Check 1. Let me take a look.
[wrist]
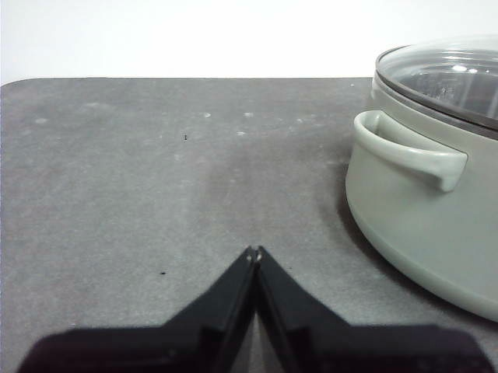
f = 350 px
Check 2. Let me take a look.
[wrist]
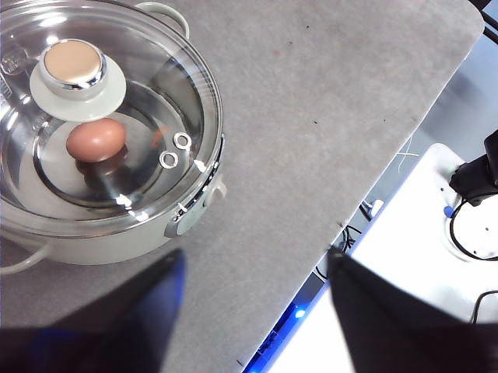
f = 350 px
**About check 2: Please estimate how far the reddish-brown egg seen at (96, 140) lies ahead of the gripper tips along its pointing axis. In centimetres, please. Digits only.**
23.0

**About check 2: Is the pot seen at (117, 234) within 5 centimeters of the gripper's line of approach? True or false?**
False.

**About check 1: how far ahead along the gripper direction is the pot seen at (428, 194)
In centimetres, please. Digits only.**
8.6

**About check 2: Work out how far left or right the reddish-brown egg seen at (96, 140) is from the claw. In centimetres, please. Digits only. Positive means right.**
-15.7

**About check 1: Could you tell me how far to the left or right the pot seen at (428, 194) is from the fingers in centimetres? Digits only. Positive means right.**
10.6

